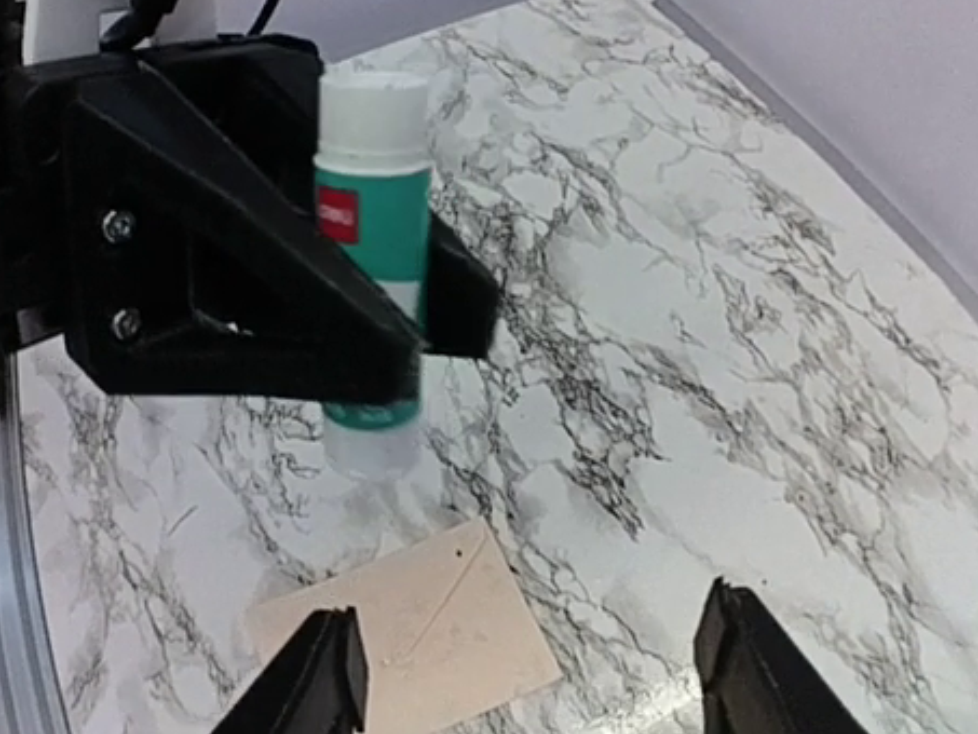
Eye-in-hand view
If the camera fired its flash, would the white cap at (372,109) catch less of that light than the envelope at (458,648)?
no
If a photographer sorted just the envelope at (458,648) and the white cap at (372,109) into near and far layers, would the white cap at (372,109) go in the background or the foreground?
the foreground
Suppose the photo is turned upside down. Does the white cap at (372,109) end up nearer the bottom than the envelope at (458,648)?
yes
